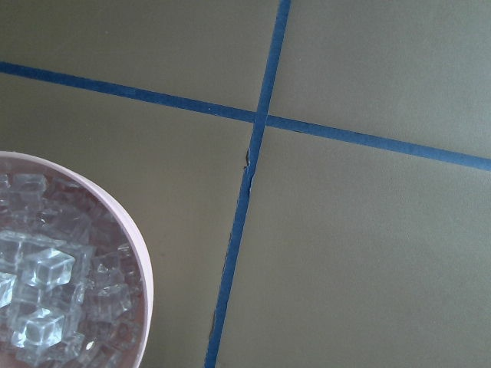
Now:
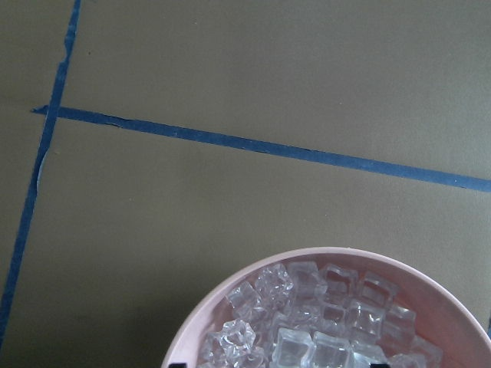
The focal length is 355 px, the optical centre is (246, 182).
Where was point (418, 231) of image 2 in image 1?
[168, 153]
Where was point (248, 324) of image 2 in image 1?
out of view
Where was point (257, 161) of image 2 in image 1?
[23, 86]
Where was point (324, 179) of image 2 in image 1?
[84, 104]
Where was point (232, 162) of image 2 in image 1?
[0, 86]
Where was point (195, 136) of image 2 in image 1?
out of view
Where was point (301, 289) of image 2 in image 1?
[21, 197]
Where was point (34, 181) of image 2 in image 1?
out of view
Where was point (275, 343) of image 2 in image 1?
out of view
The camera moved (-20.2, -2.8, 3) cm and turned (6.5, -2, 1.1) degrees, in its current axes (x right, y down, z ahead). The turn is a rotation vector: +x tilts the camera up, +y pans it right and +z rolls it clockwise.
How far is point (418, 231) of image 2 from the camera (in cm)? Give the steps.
Match in image 1: (168, 153)
Lens distortion: small
Corrected for the turn = (168, 153) rotated by (-6.5, 2, -1.1) degrees = (181, 195)
Disparity in x = 181 - 418 = -237 px
Pixels from centre = 181 - 246 = -65 px
Depth = (focal length × move right - pixels from centre × move ahead) / disparity = (355 × (-20.2) - (-65) × 3) / (-237) = (-7171 - (-195)) / (-237) = -6976 / (-237) = 29.4 cm
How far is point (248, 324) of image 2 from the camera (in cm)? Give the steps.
Match in image 1: out of view, so can't triangulate
Depth ≈ 24.8 cm
